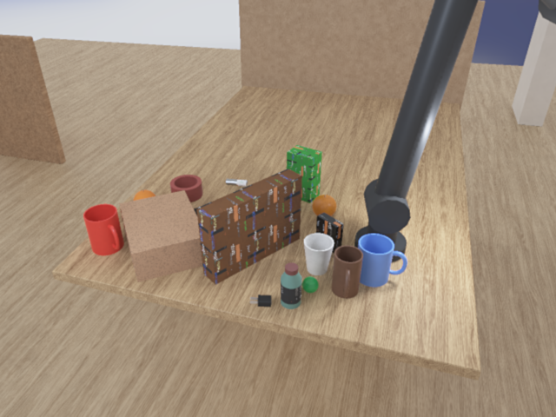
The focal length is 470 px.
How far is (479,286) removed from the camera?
2.177 meters

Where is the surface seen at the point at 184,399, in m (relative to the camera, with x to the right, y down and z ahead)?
(-0.333, 0.679, 1.659)

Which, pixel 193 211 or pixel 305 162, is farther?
pixel 305 162

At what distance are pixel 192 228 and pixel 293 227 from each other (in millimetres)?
274

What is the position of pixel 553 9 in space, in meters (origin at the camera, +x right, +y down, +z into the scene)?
(0.562, -0.406, 1.003)

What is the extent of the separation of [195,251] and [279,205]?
0.801ft

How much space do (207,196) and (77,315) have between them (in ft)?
3.062

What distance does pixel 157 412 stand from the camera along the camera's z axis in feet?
5.292

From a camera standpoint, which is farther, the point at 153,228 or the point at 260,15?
the point at 260,15

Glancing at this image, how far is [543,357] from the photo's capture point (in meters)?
1.851

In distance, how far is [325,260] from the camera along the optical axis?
3.848 ft

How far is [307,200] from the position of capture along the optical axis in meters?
1.488

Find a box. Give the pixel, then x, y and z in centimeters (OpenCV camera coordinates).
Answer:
(330, 228), at (13.7, 5.4, 125.2)

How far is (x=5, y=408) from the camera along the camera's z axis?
5.270 ft

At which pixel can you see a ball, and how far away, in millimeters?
[310, 284], 1126 millimeters

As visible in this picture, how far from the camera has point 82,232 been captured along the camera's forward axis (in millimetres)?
2493

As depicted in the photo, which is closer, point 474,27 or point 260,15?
point 474,27

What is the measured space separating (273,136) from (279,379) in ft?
3.065

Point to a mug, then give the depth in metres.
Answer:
(347, 271), 1.073 metres

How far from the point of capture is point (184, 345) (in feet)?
6.106
